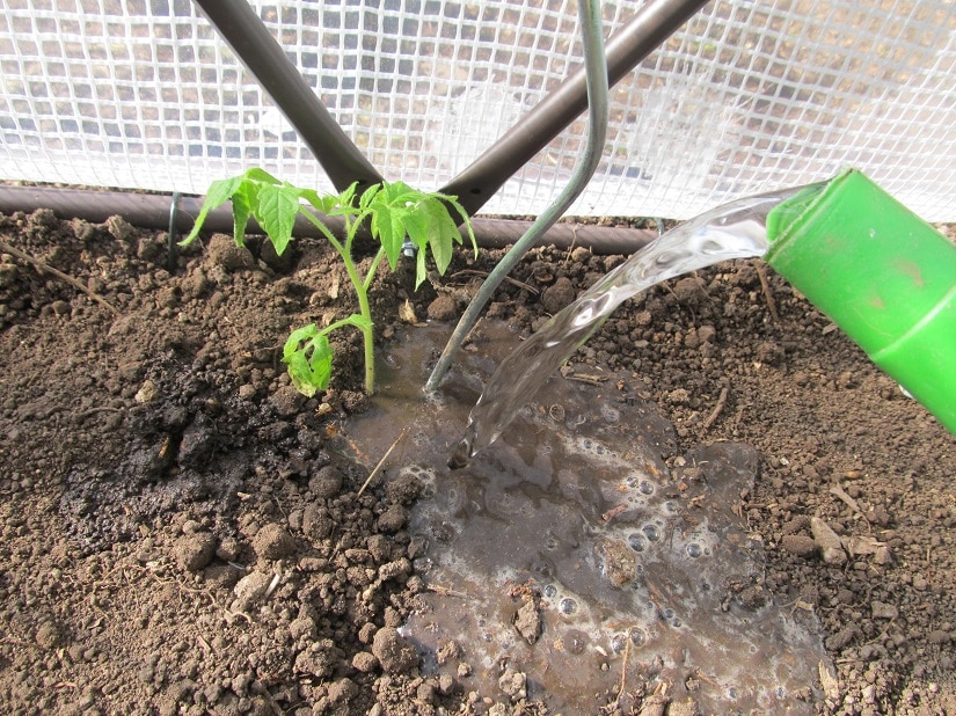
Comparing the spot at column 245, row 121 and the green stem at column 357, row 289, the more distant object is the spot at column 245, row 121.
Comparing the serrated green leaf at column 439, row 232 and the spot at column 198, row 35, the more distant object is the spot at column 198, row 35.
The vector from the green stem at column 357, row 289 to the serrated green leaf at column 439, row 232 has a length of 8.4 cm.
Looking through the camera, the spot at column 574, row 523 is about 69.3 cm away.
The depth at the spot at column 4, row 490 is 62.8 cm.
The estimated distance from the spot at column 574, row 523 to the spot at column 245, row 121 is 44.8 cm.
